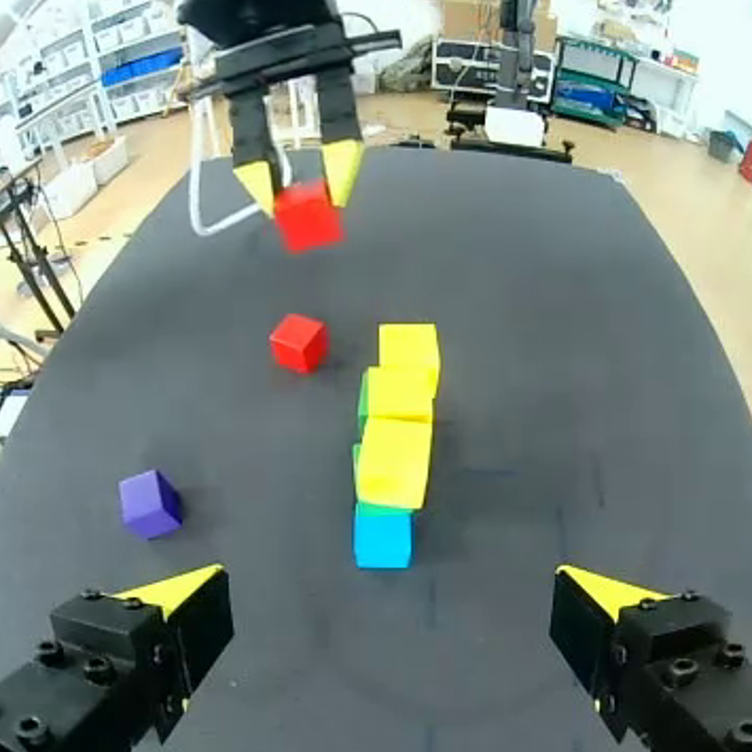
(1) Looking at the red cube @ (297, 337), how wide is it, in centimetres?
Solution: approximately 4.3 centimetres
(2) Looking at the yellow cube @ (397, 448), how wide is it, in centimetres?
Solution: approximately 3.0 centimetres
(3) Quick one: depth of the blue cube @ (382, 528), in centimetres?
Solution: approximately 23.6 centimetres
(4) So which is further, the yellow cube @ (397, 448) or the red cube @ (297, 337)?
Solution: the red cube
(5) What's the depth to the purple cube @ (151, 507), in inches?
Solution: approximately 9.2 inches
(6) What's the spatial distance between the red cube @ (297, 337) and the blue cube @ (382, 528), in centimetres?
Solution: approximately 15.7 centimetres
